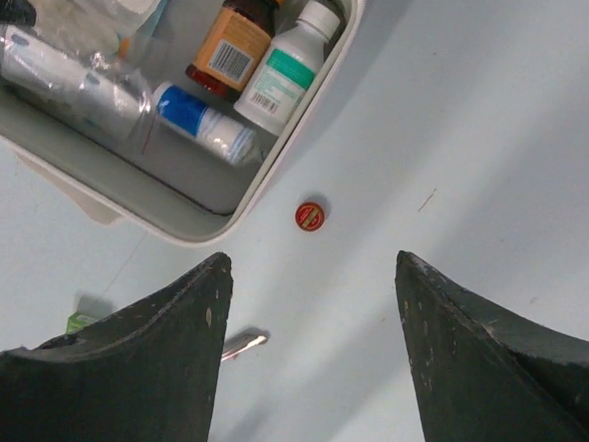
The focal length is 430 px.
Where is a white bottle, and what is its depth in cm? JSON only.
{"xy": [294, 58], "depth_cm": 31.4}
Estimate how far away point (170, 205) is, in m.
0.35
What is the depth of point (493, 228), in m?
0.39
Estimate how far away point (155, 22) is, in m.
0.34
